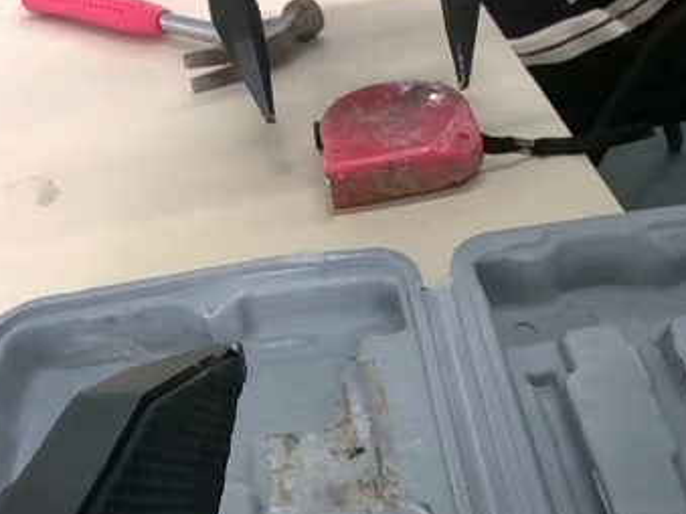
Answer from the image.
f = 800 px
A string stretched from point 177,88 to point 278,363 would measure 21cm.
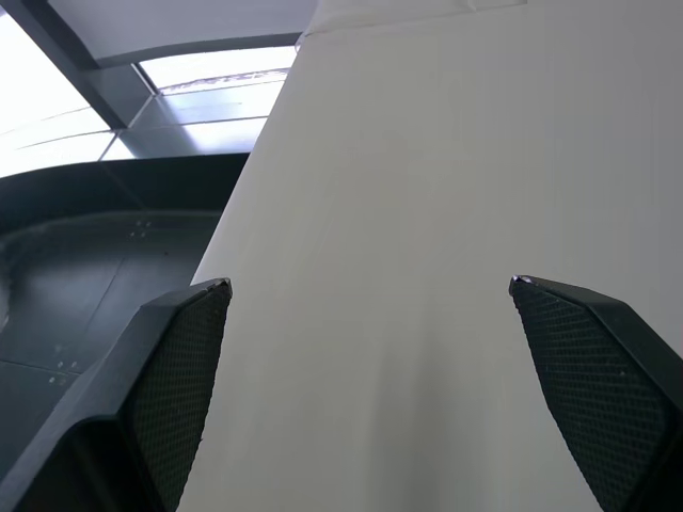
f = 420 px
A string stretched from point 594,413 to point 440,386 would measure 12cm.
